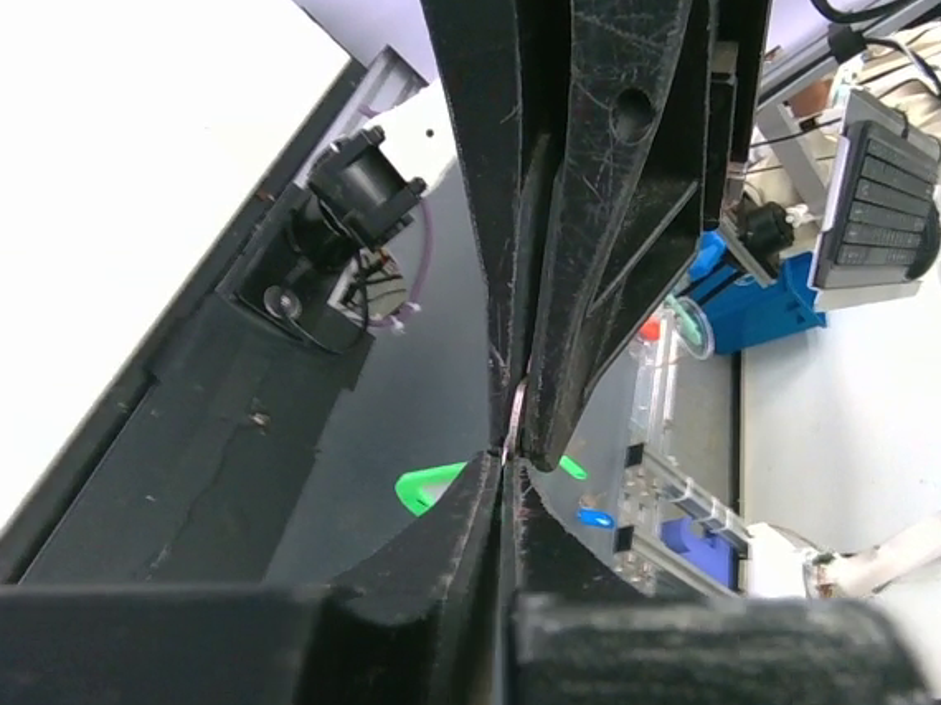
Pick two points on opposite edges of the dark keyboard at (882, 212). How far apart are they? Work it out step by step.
Physical size: about 14.2 cm
Opposite edges: (867, 282), (900, 137)
Apparent size = sqrt((900 - 867)^2 + (282 - 137)^2) = 149 px
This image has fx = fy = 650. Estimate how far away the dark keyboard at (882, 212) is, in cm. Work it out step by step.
Distance = focal length * physical size / apparent size = 650 * 14.2 / 149 = 61.9 cm
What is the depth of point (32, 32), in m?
0.479
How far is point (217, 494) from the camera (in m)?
0.472
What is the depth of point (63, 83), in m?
0.483
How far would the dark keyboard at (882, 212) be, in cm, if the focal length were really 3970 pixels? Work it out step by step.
Distance = focal length * physical size / apparent size = 3970 * 14.2 / 149 = 378.3 cm
